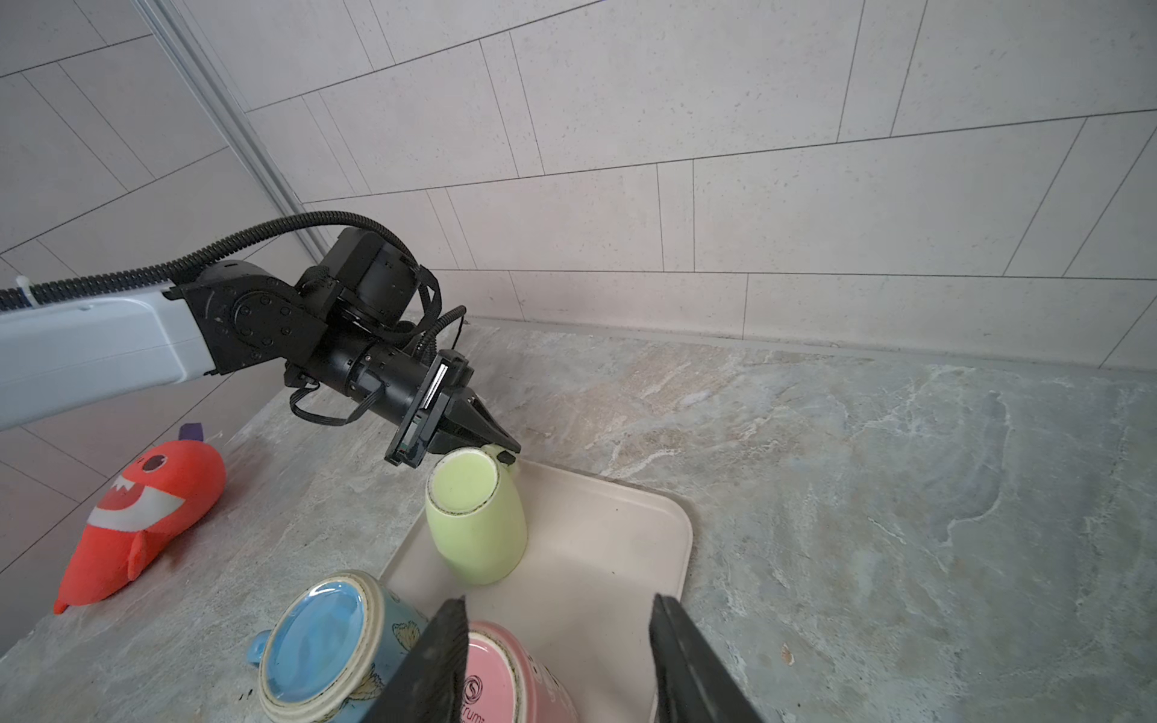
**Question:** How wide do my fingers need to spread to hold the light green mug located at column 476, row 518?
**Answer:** ~8.1 cm

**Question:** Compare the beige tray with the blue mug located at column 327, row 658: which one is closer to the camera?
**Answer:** The blue mug

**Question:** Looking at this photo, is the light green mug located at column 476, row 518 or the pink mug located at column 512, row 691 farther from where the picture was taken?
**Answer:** The light green mug

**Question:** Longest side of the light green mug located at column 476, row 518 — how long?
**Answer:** ~11.9 cm

